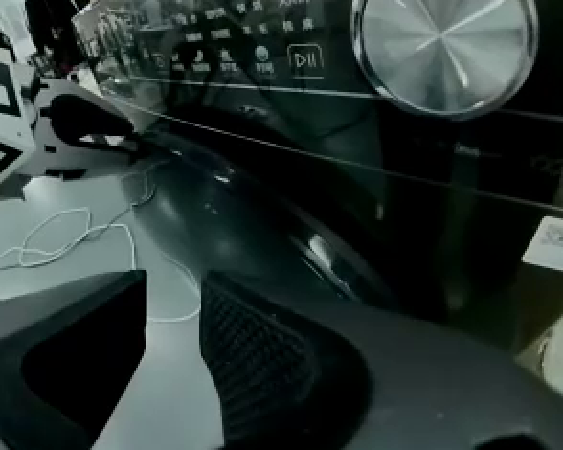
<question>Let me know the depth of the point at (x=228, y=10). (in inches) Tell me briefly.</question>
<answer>The camera sees the point at (x=228, y=10) at a depth of 5.3 inches.</answer>
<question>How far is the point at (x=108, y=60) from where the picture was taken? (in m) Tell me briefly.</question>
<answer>The distance between the lens and the point at (x=108, y=60) is 0.278 metres.</answer>
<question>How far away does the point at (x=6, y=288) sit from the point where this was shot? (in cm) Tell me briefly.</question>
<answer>The depth of the point at (x=6, y=288) is 93.1 centimetres.</answer>
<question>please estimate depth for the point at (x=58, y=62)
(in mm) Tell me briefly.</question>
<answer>From the viewpoint of this photo, the point at (x=58, y=62) is 1981 millimetres away.</answer>
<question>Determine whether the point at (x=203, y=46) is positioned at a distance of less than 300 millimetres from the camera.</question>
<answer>Yes.</answer>
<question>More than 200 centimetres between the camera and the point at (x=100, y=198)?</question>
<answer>No.</answer>
